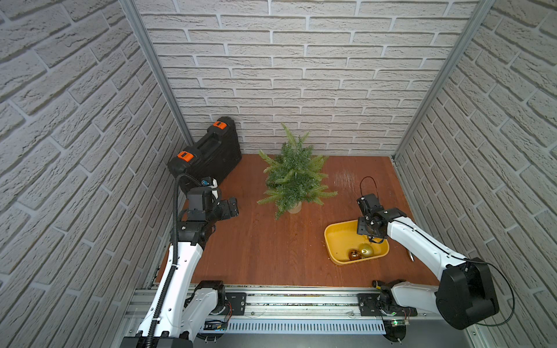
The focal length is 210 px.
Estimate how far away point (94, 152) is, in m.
0.600
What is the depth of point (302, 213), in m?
0.997
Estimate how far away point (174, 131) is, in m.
1.042
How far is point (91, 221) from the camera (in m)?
0.593
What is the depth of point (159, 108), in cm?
91.5
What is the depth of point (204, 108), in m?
1.036
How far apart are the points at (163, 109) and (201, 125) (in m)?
0.203
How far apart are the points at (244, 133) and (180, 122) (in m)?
0.323
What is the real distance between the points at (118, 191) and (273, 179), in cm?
53.1
